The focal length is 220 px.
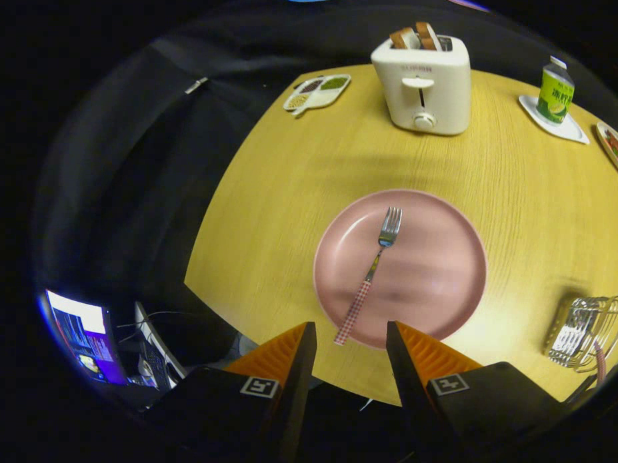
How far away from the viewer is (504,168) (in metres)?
0.197

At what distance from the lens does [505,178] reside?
193 mm

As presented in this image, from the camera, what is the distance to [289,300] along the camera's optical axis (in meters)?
0.303

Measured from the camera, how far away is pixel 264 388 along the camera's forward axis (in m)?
0.061

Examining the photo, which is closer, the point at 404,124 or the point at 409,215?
the point at 409,215

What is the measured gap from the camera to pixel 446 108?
0.649 feet

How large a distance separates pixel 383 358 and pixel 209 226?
441 millimetres

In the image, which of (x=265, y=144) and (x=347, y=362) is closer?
(x=347, y=362)

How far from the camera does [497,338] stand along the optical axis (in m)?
0.143

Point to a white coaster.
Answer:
(570,127)

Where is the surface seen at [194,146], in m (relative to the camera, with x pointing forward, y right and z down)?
(0.628, -0.412, -0.332)

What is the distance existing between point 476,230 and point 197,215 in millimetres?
786

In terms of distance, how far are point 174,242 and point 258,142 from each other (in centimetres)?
48.1

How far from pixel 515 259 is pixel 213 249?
505 millimetres

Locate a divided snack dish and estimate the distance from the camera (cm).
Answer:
(317, 92), 43.5 cm

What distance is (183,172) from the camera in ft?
2.075

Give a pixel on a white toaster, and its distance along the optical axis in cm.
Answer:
(423, 87), 17.0 cm

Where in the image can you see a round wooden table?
[293,194]

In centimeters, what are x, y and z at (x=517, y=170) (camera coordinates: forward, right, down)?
(18.4, 27.5, -10.5)

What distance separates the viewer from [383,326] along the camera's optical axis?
0.218m

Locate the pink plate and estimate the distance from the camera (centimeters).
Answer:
[440,274], 20.6 centimeters

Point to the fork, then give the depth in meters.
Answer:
[372, 268], 0.244 meters
